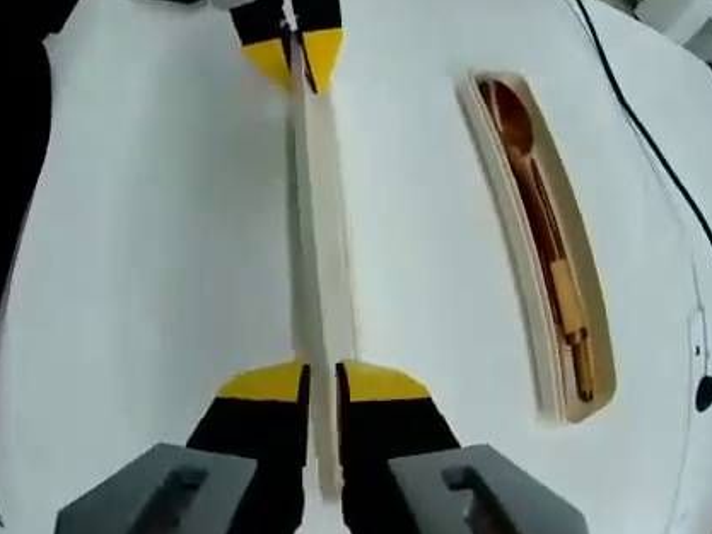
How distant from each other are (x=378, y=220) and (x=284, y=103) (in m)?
0.095

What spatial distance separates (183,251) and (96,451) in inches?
5.07

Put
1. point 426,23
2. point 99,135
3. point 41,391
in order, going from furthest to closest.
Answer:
1. point 426,23
2. point 99,135
3. point 41,391

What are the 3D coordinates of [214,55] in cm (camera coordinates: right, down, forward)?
(-9.7, -14.6, 20.5)

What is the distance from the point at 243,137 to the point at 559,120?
0.810ft

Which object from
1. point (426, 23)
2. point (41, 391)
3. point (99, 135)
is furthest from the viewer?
point (426, 23)

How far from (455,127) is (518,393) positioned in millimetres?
174

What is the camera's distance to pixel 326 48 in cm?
15.9

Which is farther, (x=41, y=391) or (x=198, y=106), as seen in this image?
(x=198, y=106)

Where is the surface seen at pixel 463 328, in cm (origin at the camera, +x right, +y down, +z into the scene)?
(6.0, 3.5, 19.3)

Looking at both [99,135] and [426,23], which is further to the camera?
[426,23]

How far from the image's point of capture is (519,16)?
0.278 meters

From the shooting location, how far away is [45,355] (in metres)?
0.145

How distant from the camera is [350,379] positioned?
9.8 centimetres

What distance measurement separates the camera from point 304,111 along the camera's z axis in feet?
0.531

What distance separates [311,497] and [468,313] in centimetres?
13.0

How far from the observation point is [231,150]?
192mm

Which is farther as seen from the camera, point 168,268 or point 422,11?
point 422,11

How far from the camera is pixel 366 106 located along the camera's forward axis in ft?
0.702

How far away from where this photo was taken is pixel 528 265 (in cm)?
19.7

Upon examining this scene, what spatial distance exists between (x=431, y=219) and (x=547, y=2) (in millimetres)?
352

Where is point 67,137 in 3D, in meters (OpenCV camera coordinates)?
(-0.193, -0.079, 0.173)

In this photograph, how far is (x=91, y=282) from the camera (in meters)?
0.161
